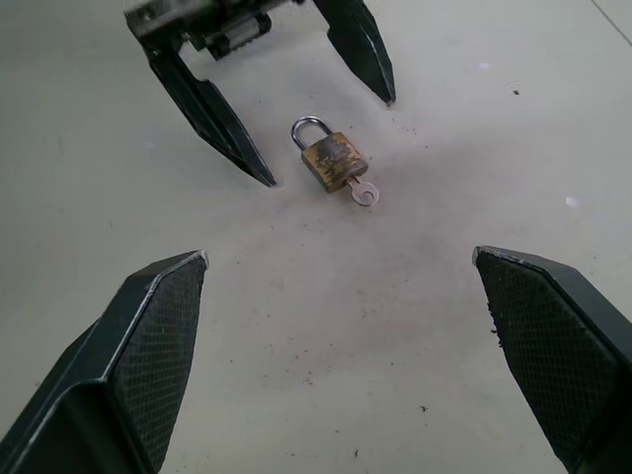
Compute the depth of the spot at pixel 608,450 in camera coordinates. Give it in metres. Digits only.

0.061

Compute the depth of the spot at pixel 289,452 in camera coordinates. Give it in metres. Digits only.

0.142

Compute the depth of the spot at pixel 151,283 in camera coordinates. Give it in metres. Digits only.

0.073

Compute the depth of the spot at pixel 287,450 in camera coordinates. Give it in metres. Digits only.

0.143

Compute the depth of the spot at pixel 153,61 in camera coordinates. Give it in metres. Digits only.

0.169

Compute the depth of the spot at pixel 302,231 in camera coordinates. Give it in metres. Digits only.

0.185

